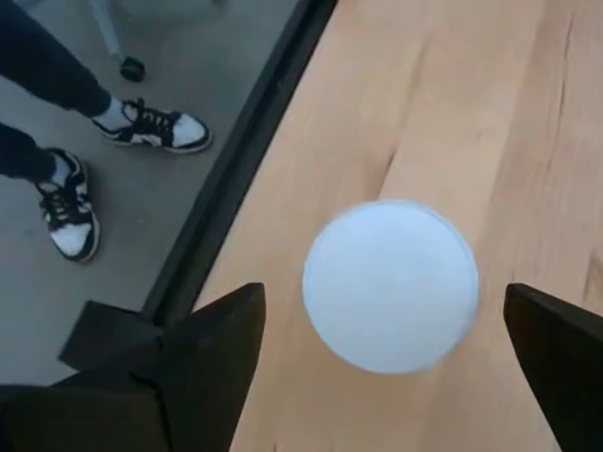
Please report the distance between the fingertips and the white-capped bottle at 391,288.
0.008 meters.

